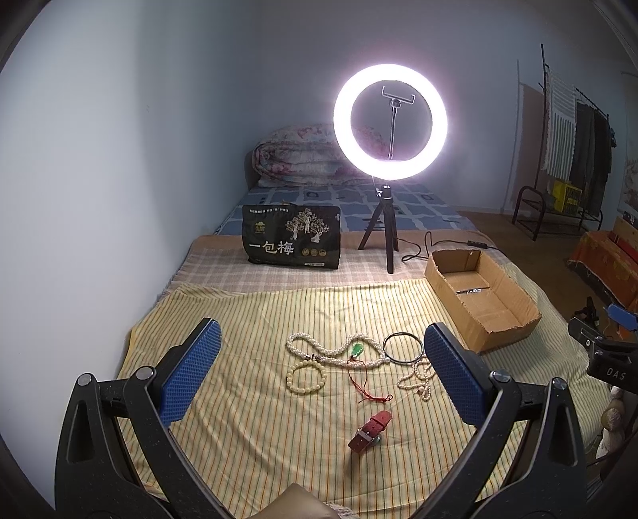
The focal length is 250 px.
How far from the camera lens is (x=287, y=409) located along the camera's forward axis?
0.939 feet

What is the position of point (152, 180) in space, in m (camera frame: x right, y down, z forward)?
(-0.379, -0.162, 0.448)

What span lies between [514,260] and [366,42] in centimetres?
173.3

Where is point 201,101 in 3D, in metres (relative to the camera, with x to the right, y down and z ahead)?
(-0.391, -0.493, 0.629)

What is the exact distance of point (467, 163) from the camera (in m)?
1.68

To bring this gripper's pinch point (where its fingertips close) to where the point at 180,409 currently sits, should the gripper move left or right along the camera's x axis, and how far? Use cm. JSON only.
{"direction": "left", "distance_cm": 5.0}

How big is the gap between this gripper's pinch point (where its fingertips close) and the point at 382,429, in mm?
204

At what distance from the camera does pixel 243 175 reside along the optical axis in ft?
3.86

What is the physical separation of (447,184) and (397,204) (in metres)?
1.08

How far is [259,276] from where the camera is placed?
1.819 feet

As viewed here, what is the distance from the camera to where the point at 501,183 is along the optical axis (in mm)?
1736

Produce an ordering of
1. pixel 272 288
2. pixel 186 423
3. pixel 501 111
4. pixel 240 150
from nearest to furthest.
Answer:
pixel 186 423, pixel 272 288, pixel 240 150, pixel 501 111

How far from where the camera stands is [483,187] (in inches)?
69.87

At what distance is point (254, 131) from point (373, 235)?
41.57 inches

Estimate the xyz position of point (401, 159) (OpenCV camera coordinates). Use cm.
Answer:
(18.0, -20.5, 49.8)

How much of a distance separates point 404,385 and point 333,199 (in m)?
0.88

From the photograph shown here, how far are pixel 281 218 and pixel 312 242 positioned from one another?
0.09m

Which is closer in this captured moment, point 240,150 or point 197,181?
point 197,181

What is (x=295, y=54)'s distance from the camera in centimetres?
122.1

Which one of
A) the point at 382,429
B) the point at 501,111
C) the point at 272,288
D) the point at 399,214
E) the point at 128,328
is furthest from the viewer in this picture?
the point at 501,111

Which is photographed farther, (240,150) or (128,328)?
(240,150)

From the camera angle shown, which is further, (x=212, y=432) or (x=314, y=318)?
(x=314, y=318)

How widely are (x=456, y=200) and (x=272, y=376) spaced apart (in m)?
2.06

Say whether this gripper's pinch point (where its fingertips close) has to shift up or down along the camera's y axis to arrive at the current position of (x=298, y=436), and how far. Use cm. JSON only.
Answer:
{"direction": "down", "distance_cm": 20.3}

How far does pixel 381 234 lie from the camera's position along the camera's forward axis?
0.74 meters

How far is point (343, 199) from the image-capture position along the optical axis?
1.08m

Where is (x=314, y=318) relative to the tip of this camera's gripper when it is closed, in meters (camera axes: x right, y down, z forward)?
(-0.010, 0.088, 0.312)
